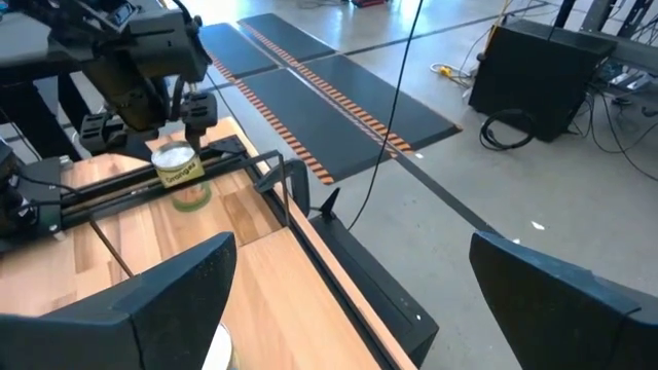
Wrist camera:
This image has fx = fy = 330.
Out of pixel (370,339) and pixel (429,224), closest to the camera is pixel (370,339).
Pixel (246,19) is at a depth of 3.85 meters.
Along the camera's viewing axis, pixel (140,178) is 0.62 meters out.
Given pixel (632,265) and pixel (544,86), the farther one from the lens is pixel (544,86).
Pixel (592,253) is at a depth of 1.52 meters.
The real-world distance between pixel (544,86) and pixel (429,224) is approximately 1.13 meters.
